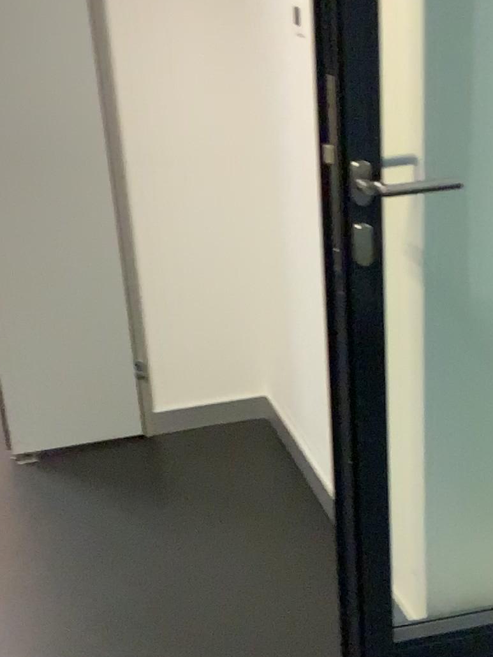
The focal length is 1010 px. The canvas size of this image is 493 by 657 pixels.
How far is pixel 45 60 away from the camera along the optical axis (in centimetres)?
290

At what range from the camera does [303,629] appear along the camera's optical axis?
2220mm

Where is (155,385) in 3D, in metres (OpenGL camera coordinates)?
(-0.30, -0.19, -3.32)

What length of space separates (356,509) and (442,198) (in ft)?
1.92

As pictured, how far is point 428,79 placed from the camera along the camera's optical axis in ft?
5.58

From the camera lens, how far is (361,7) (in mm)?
1530

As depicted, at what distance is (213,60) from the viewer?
2999 millimetres

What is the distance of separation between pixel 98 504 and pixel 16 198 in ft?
3.03

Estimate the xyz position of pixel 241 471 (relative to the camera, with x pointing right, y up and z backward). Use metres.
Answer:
(-0.01, -0.42, -2.97)

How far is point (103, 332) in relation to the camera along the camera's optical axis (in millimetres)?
3207

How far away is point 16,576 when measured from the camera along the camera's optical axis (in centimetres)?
254

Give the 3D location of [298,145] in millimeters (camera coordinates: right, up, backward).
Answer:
(131, 454, -2538)

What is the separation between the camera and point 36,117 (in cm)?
294

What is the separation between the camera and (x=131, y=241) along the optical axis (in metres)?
3.12
